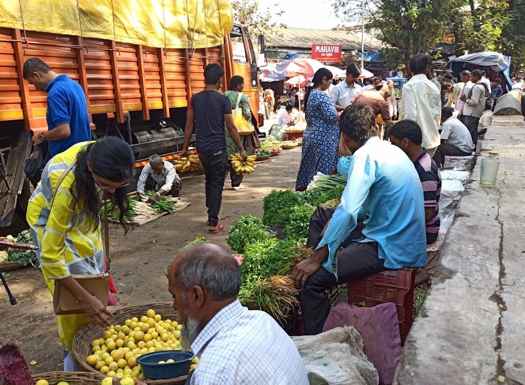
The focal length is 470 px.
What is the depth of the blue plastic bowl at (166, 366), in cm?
261.3
